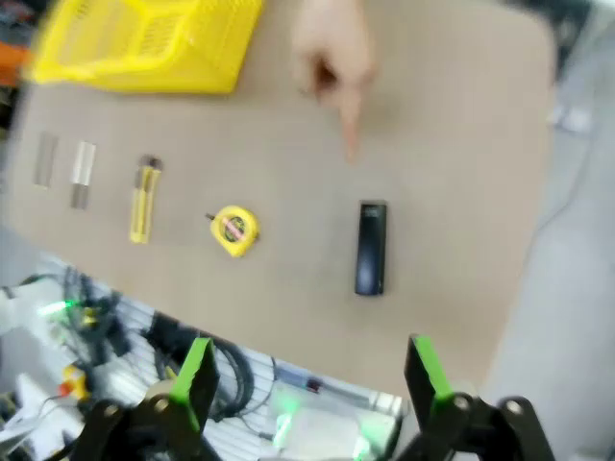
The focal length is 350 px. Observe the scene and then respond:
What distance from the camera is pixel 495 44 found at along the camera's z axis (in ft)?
1.28

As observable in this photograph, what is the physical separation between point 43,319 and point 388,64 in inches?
38.28

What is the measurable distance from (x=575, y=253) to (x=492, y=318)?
112.3 cm

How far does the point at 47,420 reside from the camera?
0.81 metres

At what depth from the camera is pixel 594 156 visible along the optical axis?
42.96 inches

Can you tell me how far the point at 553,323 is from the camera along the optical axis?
1155 millimetres

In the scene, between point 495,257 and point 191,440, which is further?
point 495,257

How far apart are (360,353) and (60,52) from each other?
68.7cm

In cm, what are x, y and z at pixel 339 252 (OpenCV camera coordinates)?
(4.1, 1.7, 45.4)

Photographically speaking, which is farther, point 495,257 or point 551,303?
point 551,303

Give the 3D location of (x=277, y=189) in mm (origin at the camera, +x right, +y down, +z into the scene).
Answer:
(-42, -68, 477)

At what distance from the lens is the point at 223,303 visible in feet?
1.65

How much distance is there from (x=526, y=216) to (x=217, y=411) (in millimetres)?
643

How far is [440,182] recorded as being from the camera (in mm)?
417

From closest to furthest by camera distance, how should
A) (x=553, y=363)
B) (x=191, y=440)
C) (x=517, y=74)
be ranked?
(x=191, y=440), (x=517, y=74), (x=553, y=363)

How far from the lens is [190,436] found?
0.251ft

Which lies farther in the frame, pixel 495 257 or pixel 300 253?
pixel 300 253

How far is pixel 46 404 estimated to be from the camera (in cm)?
79.9

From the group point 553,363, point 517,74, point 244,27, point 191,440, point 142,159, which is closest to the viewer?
point 191,440

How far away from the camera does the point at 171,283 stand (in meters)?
0.53

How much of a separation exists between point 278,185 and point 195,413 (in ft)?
1.31

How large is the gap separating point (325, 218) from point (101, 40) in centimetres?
52.9

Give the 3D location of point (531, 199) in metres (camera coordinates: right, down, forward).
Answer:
(0.288, -0.051, 0.384)
